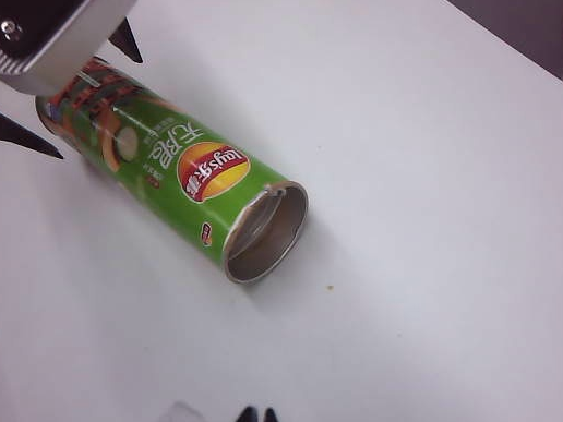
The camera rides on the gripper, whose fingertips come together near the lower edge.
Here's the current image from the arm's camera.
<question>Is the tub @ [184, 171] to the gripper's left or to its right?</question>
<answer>Left</answer>
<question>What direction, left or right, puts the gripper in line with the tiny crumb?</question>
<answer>Right</answer>
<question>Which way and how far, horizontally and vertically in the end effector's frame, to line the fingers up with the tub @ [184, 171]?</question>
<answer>0.065 m to the left; 0.043 m down</answer>
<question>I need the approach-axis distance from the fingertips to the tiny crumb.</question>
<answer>0.156 m</answer>
